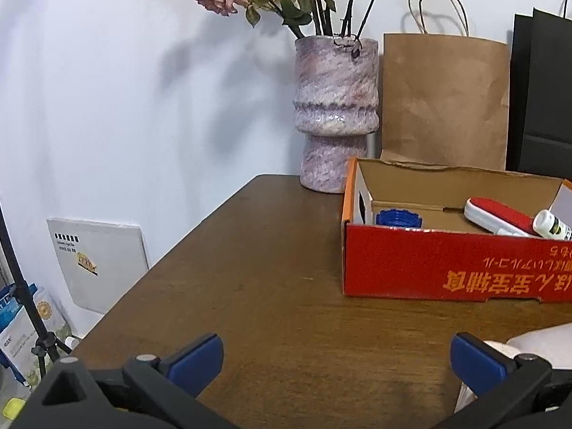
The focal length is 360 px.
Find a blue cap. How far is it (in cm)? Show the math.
Position in the image: (398, 217)
Endpoints: (375, 216), (422, 220)
Span in the image = sqrt((422 - 375)**2 + (220 - 216)**2) = 47 px
Real span ~ 5.6 cm
Distance = focal length * real span / span in the image = 360 * 5.6 / 47 = 42.9 cm
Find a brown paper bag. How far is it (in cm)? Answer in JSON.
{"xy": [445, 96], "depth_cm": 49.4}
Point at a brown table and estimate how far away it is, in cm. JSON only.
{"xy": [263, 264], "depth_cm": 35.8}
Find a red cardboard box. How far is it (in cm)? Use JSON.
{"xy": [493, 271], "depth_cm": 28.5}
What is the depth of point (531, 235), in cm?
37.4
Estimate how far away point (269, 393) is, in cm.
21.3
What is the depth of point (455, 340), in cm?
13.2
